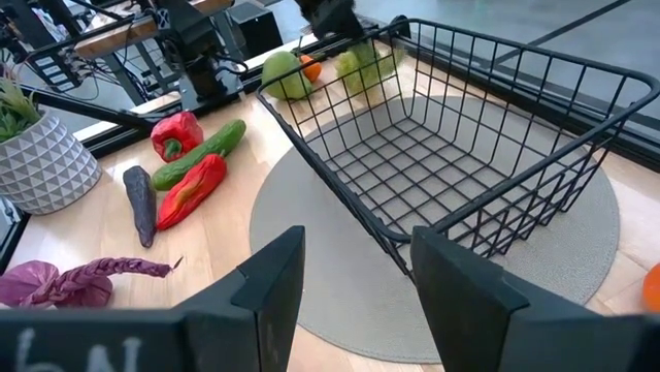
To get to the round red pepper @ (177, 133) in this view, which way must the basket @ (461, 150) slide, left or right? left
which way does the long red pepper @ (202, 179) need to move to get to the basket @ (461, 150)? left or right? right
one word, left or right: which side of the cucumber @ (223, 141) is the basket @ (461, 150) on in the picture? right
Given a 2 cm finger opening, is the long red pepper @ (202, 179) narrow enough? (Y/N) N
